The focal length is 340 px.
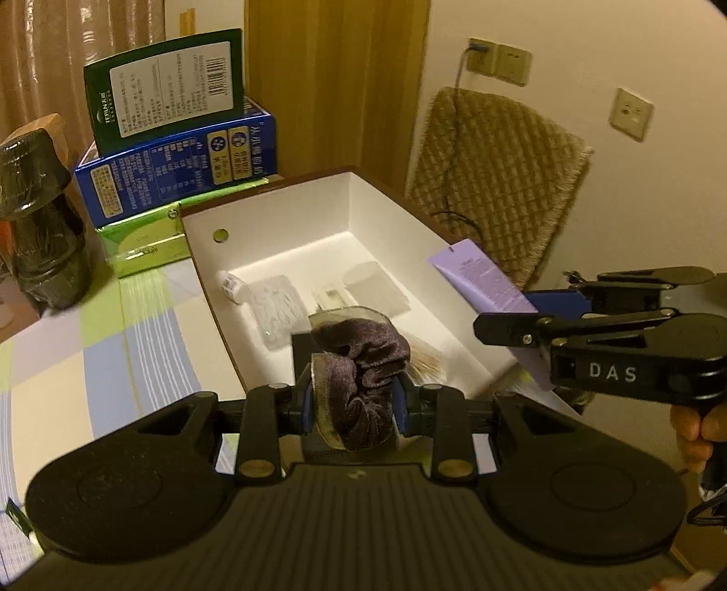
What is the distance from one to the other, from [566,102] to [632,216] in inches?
11.17

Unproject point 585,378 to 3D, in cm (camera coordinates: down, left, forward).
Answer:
(3.6, -9.3, 11.2)

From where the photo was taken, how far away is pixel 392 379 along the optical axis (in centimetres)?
12.9

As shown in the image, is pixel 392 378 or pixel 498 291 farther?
pixel 498 291

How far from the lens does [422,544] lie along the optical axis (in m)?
0.041

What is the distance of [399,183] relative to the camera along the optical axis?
1.004 m

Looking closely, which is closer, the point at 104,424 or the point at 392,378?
the point at 392,378

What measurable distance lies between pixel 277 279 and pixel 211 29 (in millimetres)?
606

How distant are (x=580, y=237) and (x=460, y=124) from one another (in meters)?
0.396

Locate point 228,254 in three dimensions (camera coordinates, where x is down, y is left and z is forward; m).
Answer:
(-0.046, 0.168, 0.419)

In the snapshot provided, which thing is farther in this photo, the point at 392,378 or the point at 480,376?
the point at 480,376

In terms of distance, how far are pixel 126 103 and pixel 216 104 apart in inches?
4.59

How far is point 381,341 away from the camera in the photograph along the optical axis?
13.2 centimetres

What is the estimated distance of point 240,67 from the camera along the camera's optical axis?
12.98 inches

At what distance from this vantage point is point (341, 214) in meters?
0.499

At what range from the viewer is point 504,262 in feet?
2.522

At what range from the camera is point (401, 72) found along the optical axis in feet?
2.430
